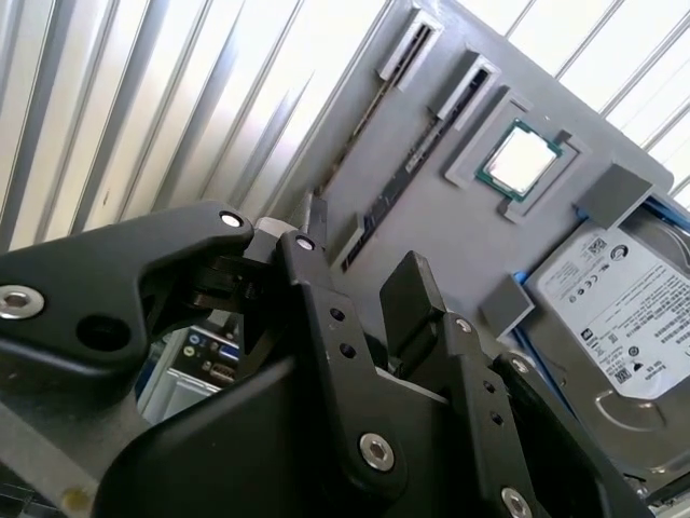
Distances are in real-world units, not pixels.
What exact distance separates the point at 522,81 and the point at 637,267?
0.386 feet

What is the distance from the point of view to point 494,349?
0.329 metres

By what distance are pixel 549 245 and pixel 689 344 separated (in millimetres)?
109

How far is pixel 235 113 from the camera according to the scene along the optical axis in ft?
0.805

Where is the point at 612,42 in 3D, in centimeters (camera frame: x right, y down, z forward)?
(14.7, -11.8, 23.0)

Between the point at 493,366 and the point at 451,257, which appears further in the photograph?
the point at 451,257

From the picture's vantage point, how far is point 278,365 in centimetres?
7.9

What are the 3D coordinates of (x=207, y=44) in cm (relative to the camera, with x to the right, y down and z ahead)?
(-7.3, -11.5, 22.8)

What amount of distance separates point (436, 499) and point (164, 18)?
250 mm

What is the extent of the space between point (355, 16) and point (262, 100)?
0.067 m

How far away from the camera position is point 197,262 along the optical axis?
3.77 inches

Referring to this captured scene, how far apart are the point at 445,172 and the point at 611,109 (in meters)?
0.105

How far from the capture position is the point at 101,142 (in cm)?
25.3

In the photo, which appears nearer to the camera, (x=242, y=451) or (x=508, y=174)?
(x=242, y=451)

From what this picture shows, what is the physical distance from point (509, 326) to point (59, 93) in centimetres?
30.2

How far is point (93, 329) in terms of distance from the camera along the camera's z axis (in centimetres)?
6.2

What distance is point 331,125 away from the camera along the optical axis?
247mm

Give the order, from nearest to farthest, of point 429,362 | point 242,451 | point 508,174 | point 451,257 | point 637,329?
point 242,451 → point 429,362 → point 637,329 → point 508,174 → point 451,257

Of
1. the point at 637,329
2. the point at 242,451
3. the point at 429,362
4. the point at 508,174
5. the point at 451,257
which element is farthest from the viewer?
the point at 451,257

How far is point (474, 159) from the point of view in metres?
0.244

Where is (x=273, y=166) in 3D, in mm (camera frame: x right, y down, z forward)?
(-43, -56, 260)

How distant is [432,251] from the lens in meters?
0.286

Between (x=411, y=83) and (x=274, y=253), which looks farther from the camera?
(x=411, y=83)
